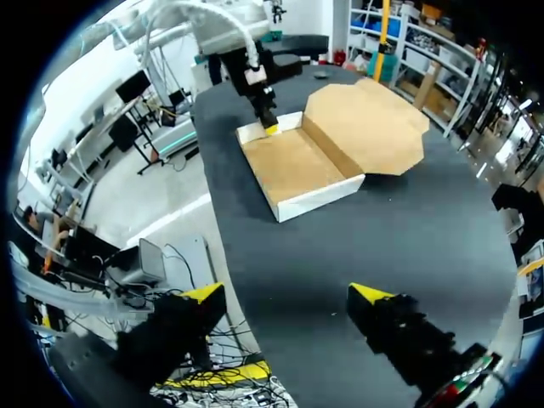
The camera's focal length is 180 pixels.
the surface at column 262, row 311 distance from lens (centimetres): 21
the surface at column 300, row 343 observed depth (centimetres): 19
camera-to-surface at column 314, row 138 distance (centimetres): 33
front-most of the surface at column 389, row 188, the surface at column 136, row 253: surface at column 389, row 188
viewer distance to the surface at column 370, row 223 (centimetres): 25
